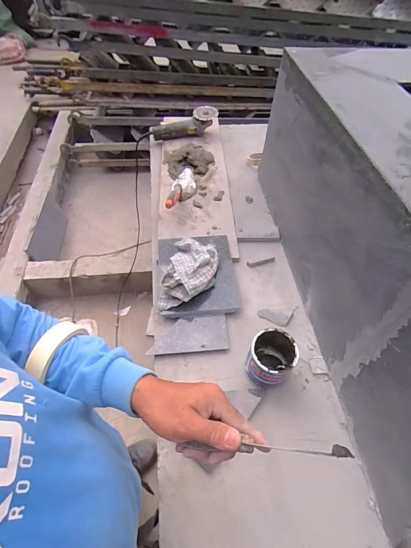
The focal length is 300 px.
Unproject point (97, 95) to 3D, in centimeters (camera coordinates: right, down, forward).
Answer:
(-81.9, -135.2, 225.3)

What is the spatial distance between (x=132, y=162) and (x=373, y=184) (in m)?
2.201

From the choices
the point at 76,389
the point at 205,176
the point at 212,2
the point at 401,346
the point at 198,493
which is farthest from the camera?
the point at 212,2

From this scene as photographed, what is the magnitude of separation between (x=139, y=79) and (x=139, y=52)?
0.212m

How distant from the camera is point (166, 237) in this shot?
98.3 centimetres

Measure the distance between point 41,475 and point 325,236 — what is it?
2.386 ft

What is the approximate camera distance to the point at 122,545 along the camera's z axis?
1.030 feet

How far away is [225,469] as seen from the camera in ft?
2.075

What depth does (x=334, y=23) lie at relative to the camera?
205.3 cm

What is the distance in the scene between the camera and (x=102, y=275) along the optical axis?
62.97 inches

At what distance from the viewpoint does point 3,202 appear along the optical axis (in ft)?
7.588

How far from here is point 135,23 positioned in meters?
2.005

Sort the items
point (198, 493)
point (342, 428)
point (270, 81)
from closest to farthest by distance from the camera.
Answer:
point (198, 493), point (342, 428), point (270, 81)

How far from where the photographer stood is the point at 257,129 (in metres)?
1.378

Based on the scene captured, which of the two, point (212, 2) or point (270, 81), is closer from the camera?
point (212, 2)

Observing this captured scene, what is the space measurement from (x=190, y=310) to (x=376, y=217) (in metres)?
0.482

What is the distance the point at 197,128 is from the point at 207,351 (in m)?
1.013

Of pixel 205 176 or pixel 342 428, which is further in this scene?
pixel 205 176

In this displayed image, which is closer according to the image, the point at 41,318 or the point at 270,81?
the point at 41,318

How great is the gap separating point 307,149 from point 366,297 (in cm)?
47.0

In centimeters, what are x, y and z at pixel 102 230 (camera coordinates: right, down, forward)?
(-71.0, -30.2, 207.4)

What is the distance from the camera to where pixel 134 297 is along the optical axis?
68.77 inches

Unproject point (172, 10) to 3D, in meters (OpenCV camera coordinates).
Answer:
(-0.221, -1.778, 1.991)
